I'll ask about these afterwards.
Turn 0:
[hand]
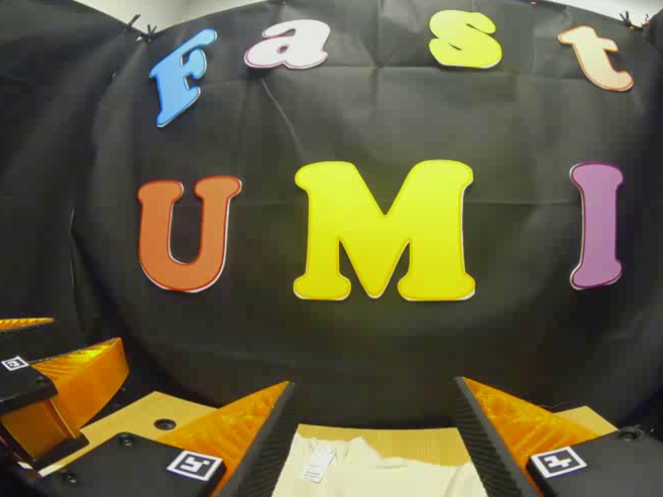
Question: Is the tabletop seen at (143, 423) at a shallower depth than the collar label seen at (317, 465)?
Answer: no

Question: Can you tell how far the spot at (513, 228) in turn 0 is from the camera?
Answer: From the lens, the spot at (513, 228) in turn 0 is about 56.4 cm away.

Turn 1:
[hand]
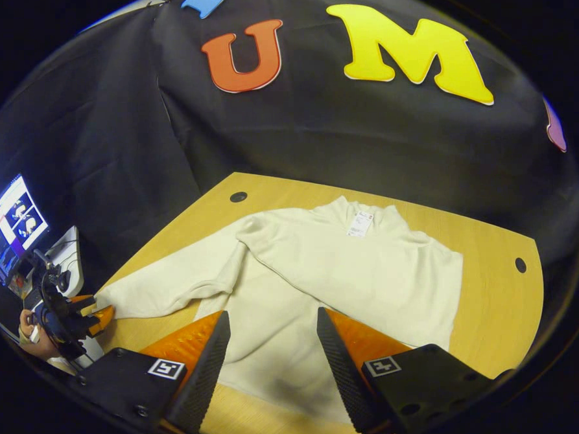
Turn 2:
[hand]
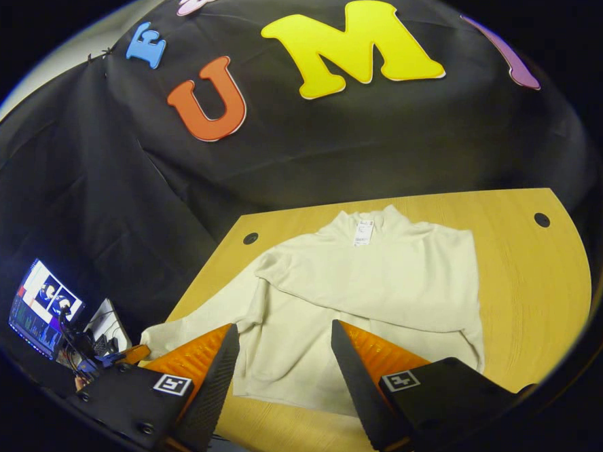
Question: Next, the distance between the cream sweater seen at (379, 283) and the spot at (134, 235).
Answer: As the crow flies, the cream sweater seen at (379, 283) to the spot at (134, 235) is 92.5 cm.

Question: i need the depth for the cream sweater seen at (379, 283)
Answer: In camera coordinates, the cream sweater seen at (379, 283) has a depth of 37.6 cm.

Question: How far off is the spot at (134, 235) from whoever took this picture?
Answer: Judging by eye, the spot at (134, 235) is 73.0 cm from the camera.

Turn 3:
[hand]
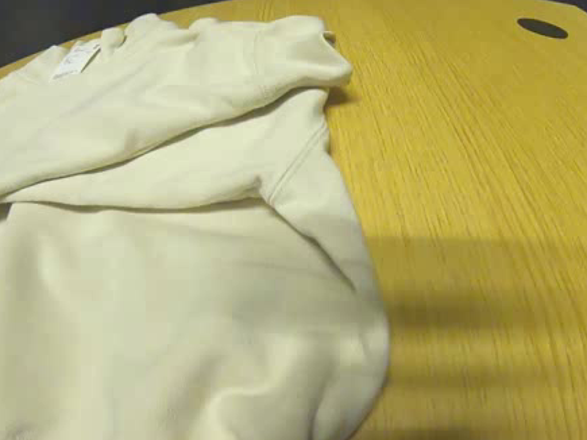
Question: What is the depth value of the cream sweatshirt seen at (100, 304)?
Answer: The cream sweatshirt seen at (100, 304) appears at a camera distance of 17.9 cm.

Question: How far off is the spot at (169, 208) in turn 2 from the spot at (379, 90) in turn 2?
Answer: The segment joining the spot at (379, 90) in turn 2 and the spot at (169, 208) in turn 2 has a length of 91.6 cm.

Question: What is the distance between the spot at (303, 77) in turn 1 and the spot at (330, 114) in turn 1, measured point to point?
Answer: The actual distance between the spot at (303, 77) in turn 1 and the spot at (330, 114) in turn 1 is close to 13.7 cm.

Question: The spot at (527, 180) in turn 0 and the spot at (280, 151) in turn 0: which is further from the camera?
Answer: Of the pair the spot at (527, 180) in turn 0 and the spot at (280, 151) in turn 0, the one farther out is the spot at (280, 151) in turn 0.

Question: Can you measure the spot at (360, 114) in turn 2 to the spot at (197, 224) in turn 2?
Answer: The spot at (360, 114) in turn 2 and the spot at (197, 224) in turn 2 are 85.6 cm apart.

